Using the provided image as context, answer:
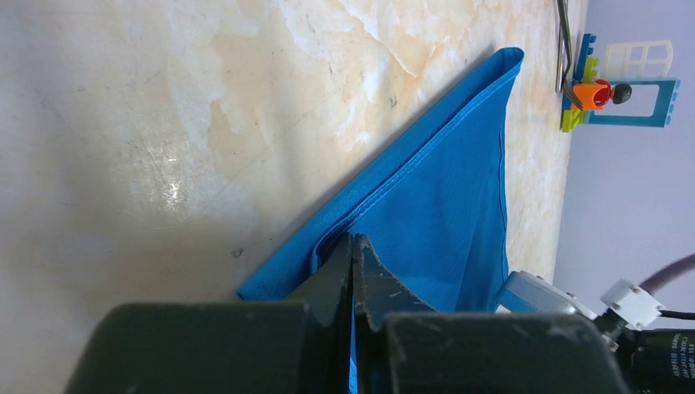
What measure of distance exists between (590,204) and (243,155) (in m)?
0.719

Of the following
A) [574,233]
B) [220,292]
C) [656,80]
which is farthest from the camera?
[574,233]

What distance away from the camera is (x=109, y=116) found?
0.264ft

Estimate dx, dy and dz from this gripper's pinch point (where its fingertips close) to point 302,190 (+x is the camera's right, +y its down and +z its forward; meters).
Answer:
(-0.019, -0.022, -0.018)

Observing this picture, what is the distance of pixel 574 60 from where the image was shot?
1.695 feet

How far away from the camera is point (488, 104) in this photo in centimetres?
23.8

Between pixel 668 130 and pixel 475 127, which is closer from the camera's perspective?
pixel 475 127

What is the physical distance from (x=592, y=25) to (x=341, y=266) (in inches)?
27.25

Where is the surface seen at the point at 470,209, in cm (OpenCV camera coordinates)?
(8.4, 0.9, 25.6)

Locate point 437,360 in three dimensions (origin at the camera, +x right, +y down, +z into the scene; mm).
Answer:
(7, 14, 30)

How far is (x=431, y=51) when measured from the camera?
0.620ft

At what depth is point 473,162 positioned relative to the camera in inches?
9.70

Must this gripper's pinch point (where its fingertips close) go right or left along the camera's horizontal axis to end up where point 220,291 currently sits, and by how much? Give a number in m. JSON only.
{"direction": "left", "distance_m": 0.041}

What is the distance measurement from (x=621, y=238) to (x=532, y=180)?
0.358 meters

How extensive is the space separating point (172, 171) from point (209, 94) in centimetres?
2.4

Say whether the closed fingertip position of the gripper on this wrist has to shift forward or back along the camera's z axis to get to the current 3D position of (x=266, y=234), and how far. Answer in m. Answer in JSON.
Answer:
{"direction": "back", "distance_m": 0.028}

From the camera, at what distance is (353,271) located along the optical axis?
0.338 ft

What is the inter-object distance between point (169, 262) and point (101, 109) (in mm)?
42

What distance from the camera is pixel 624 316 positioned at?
19.1cm

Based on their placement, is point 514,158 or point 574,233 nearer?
point 514,158

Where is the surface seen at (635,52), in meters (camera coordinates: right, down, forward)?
(0.401, -0.205, 0.497)

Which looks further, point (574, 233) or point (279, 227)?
point (574, 233)

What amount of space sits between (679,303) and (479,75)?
66.9 centimetres

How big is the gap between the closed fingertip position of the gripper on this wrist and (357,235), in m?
0.006

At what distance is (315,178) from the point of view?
0.135m

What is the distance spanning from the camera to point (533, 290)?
0.689ft

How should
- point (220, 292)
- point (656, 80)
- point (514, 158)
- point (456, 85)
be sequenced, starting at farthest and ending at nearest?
point (656, 80)
point (514, 158)
point (456, 85)
point (220, 292)
